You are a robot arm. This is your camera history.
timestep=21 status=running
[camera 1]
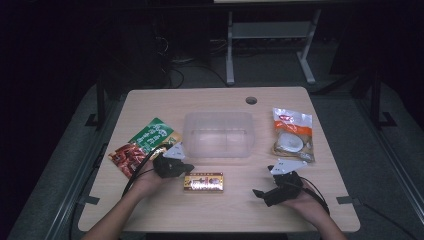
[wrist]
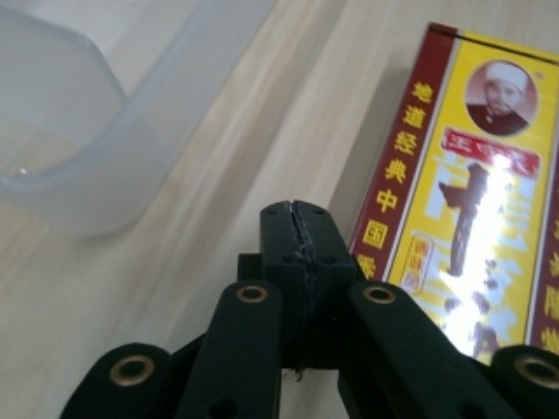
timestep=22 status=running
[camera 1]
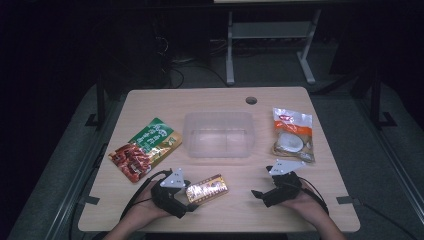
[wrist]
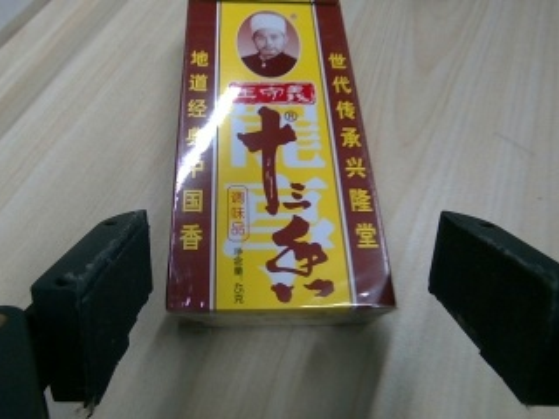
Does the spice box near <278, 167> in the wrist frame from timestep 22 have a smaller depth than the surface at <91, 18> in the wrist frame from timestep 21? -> yes
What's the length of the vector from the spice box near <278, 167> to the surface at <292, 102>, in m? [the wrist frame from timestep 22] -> 0.024 m
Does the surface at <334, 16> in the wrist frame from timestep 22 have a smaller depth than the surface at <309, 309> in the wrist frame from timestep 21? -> no
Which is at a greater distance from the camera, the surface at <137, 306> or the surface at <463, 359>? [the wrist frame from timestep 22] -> the surface at <463, 359>
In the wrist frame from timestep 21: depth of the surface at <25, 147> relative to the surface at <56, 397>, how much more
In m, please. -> 0.033 m
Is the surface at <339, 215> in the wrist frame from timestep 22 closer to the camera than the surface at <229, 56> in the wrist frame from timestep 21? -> yes
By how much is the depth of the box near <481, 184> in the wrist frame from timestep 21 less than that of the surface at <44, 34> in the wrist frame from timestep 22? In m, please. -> 0.041 m
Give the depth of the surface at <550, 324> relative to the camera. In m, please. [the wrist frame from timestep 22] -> 0.065 m
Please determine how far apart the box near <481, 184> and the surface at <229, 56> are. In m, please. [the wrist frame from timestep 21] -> 0.097 m
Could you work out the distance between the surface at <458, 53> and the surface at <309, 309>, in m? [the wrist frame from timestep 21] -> 0.106 m
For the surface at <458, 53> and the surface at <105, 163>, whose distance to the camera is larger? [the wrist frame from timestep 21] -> the surface at <458, 53>
